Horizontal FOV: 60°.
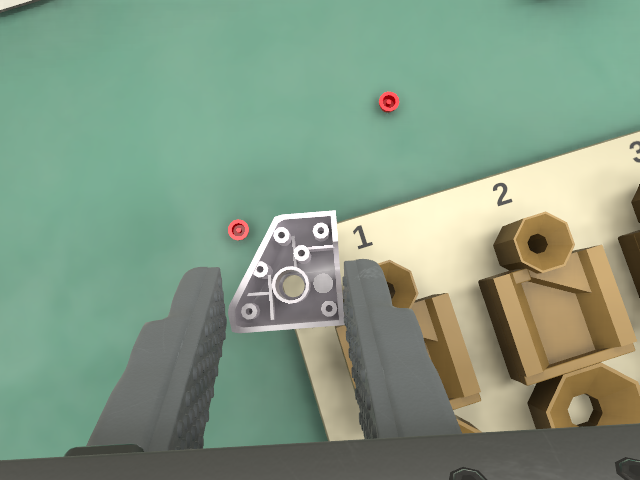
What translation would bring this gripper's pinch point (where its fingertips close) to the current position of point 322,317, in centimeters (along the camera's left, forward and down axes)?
(-1.1, 0.4, 0.8)

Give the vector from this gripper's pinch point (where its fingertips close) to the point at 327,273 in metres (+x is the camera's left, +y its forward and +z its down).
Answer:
(-0.013, 0.014, -0.005)

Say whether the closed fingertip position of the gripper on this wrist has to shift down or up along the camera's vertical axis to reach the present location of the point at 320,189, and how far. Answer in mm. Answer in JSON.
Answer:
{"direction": "up", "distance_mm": 38}

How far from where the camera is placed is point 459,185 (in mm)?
235

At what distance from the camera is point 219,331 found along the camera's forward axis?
15.2 cm

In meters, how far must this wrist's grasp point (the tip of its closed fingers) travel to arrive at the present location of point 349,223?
0.076

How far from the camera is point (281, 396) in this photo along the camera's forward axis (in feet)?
0.764

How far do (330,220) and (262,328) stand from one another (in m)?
0.038

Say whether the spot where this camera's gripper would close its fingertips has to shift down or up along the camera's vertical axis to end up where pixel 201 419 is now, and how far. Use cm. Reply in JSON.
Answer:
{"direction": "down", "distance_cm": 2.3}

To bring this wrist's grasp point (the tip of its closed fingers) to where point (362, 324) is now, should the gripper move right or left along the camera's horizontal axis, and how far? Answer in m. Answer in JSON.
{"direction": "right", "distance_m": 0.020}

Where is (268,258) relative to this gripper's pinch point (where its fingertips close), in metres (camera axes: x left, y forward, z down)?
(0.005, 0.007, -0.010)

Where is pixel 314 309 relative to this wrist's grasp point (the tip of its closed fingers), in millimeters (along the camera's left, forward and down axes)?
(-9, 8, 6)

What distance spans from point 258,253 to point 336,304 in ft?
0.096

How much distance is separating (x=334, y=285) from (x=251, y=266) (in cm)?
2.8

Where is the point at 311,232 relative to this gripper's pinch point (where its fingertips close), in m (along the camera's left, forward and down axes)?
(-0.008, 0.011, -0.018)

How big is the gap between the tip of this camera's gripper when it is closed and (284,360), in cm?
8.0

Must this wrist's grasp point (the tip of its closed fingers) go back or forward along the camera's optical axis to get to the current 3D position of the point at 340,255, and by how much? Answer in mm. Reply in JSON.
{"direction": "forward", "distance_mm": 68}

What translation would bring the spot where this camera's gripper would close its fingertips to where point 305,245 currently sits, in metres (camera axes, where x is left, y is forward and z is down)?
(-0.006, 0.013, -0.014)

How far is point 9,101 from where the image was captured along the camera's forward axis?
0.245 metres

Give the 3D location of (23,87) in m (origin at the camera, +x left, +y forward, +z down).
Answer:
(0.131, 0.246, -0.067)
